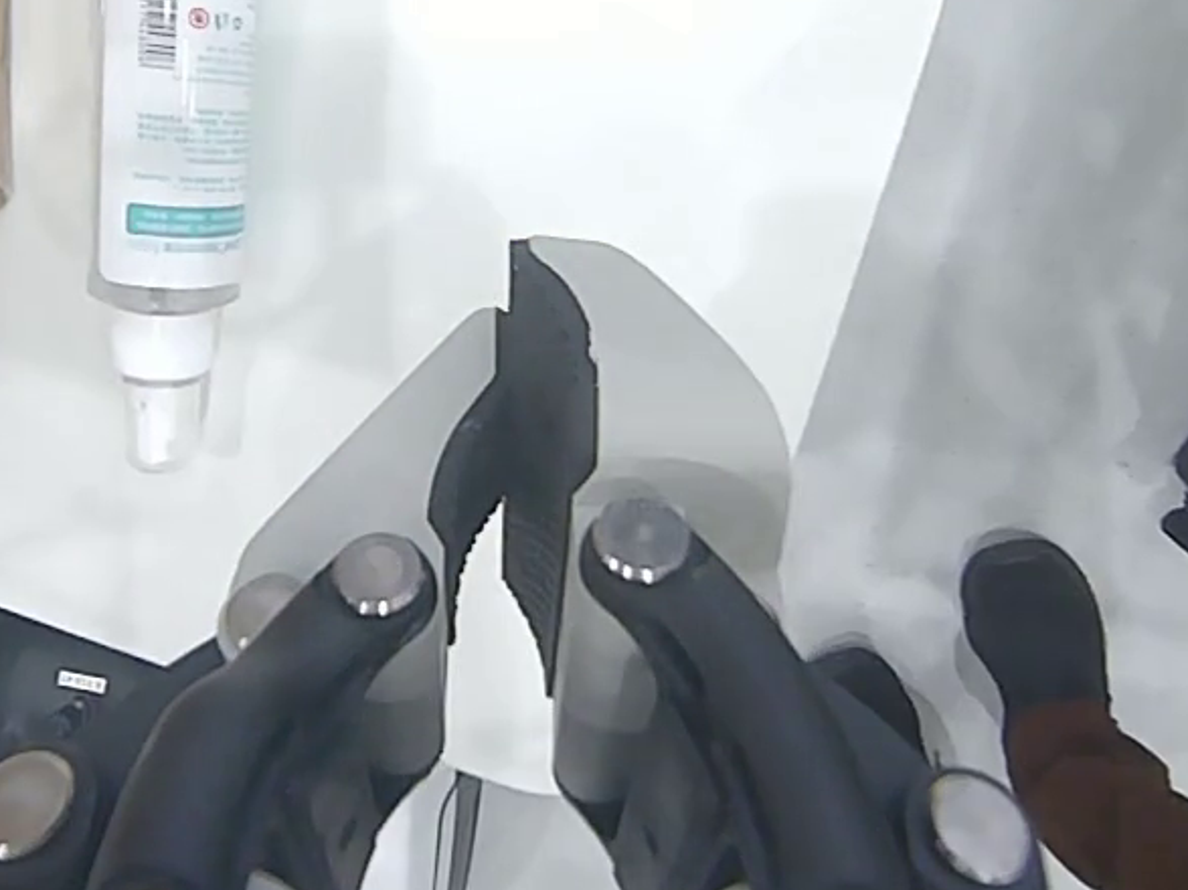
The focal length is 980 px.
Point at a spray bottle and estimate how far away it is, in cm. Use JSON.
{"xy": [177, 116], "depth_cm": 23.4}
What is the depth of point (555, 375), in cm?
11.0
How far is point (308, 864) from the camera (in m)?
0.076
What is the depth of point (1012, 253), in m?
0.829
